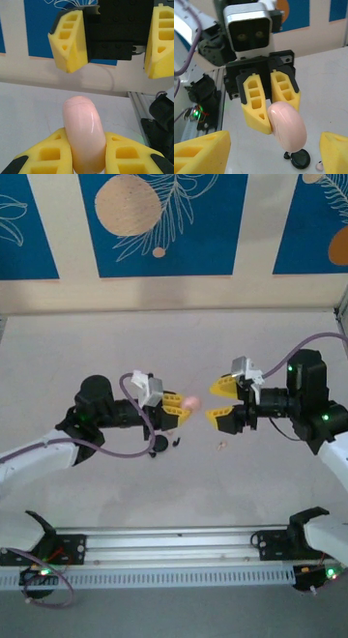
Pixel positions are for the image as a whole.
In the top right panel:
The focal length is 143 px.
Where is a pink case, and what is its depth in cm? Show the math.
Position in the image: (286, 125)
Edge pixels: (272, 103), (302, 148)
Size in pixels = sqrt((302 - 272)^2 + (148 - 103)^2) = 54 px
Physical size ≈ 4.7 cm
Depth = focal length * physical size / size in pixels = 143 * 4.7 / 54 = 12.4 cm
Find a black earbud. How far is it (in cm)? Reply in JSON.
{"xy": [286, 155], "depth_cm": 36.3}
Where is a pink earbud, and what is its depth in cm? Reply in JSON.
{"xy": [319, 166], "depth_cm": 33.6}
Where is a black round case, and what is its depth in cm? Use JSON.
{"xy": [300, 158], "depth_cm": 34.6}
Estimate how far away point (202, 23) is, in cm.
27.7
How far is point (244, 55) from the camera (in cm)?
18.8
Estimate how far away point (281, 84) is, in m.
0.160
